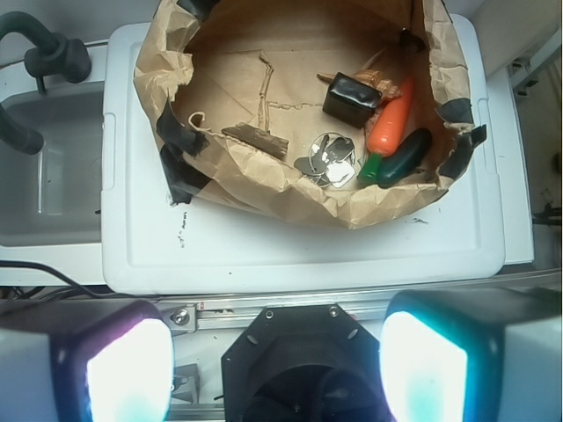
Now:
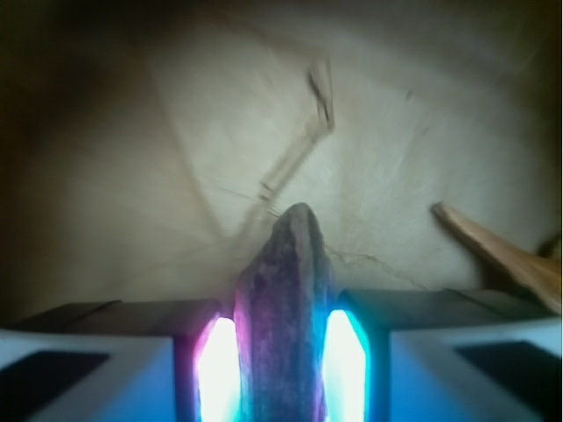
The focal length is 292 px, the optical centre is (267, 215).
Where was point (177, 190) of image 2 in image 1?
[233, 109]
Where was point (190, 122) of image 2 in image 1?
[228, 86]
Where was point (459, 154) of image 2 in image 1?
[316, 58]
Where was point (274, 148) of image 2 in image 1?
[258, 82]
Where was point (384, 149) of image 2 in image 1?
[292, 68]
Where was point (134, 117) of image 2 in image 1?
[209, 92]
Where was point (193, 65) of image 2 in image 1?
[222, 68]
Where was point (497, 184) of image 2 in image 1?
[333, 61]
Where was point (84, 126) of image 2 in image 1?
[193, 102]
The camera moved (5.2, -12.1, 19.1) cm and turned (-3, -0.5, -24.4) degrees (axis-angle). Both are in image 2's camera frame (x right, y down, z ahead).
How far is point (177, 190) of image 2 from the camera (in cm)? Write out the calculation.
In image 1: (233, 109)
Lens distortion: small
With the camera's turn undone = (233, 109) rotated by (3, 0.5, 24.4) degrees = (286, 88)
Disparity in x = 286 - 177 = 109 px
Pixels from centre = 286 - 267 = 19 px
Depth = (focal length × move right - pixels from centre × move ahead) / disparity = (292 × 5.2 - 19 × 19.1) / 109 = (1518.4 - 362.9) / 109 = 1155.5 / 109 = 10.6 cm
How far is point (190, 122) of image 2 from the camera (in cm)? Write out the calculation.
In image 1: (228, 86)
Lens distortion: small
With the camera's turn undone = (228, 86) rotated by (3, 0.5, 24.4) degrees = (291, 64)
Disparity in x = 291 - 190 = 101 px
Pixels from centre = 291 - 267 = 24 px
Depth = (focal length × move right - pixels from centre × move ahead) / disparity = (292 × 5.2 - 24 × 19.1) / 101 = (1518.4 - 458.4) / 101 = 1060 / 101 = 10.5 cm
